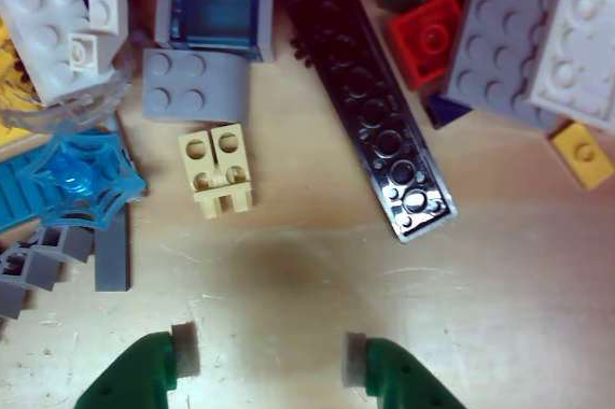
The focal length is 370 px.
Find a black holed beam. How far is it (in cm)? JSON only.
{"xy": [382, 130], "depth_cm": 13.1}
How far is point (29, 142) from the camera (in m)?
0.129
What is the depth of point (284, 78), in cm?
13.5
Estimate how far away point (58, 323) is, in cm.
13.9
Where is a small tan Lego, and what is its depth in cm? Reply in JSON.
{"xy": [218, 167], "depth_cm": 12.7}
